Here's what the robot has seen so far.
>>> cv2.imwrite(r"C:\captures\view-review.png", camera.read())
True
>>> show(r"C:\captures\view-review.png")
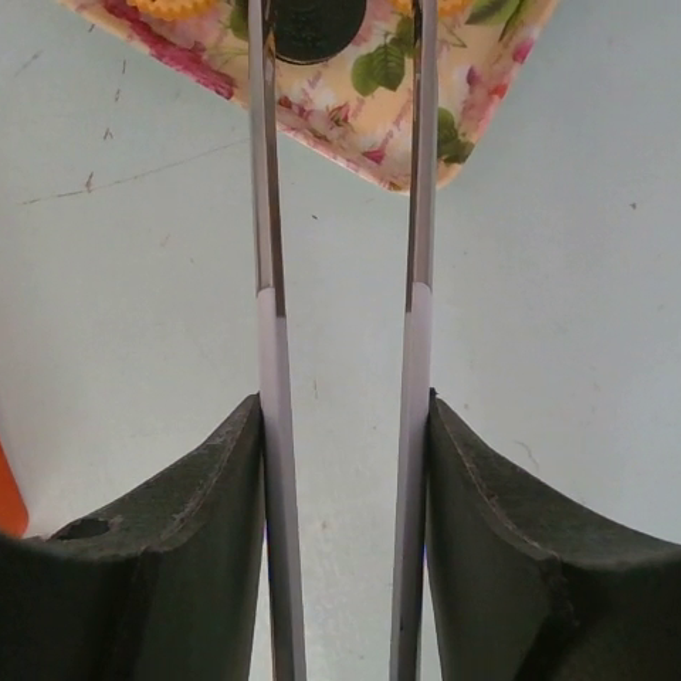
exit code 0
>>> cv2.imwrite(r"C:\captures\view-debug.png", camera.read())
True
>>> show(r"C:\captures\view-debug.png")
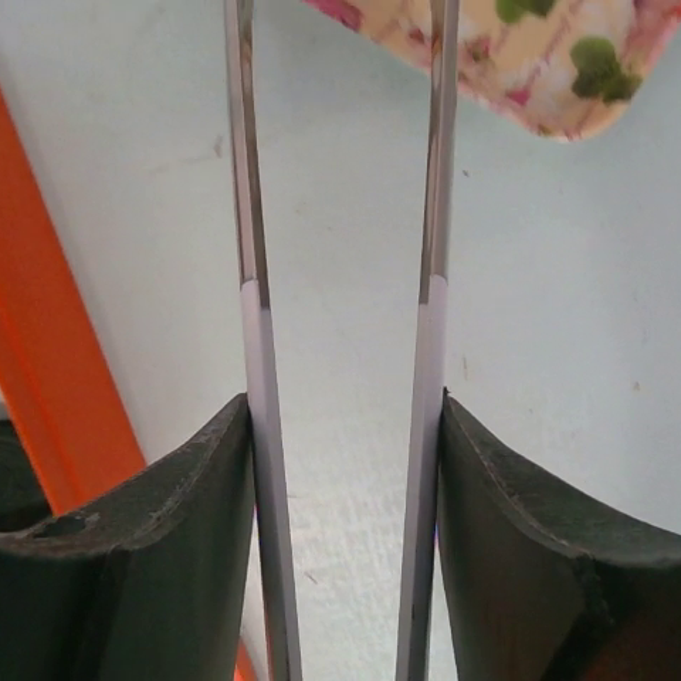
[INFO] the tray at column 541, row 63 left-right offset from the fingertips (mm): right: 68
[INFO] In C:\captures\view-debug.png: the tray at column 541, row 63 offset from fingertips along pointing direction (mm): 130
